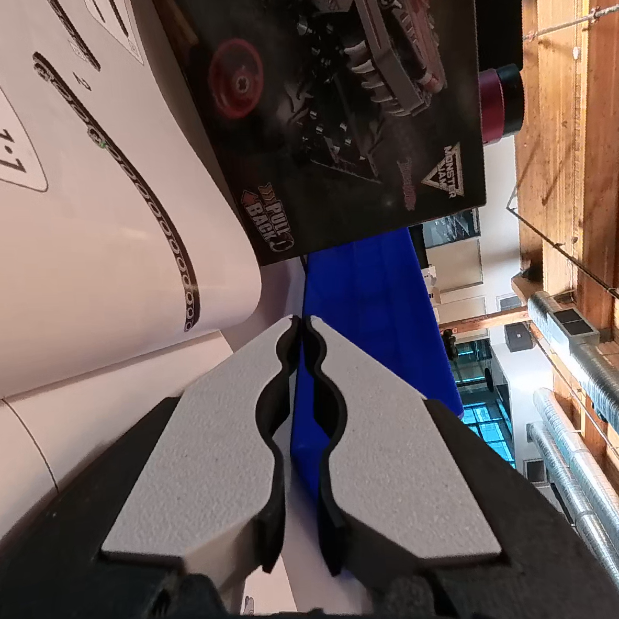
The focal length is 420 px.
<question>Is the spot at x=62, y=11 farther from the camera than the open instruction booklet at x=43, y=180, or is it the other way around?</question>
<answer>spot at x=62, y=11</answer>
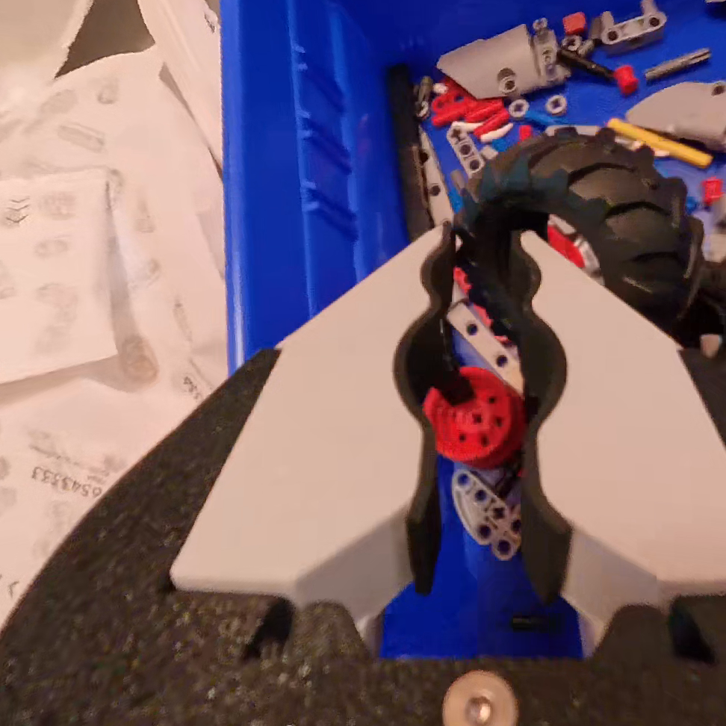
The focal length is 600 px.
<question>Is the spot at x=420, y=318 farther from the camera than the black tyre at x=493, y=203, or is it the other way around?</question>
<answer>black tyre at x=493, y=203</answer>
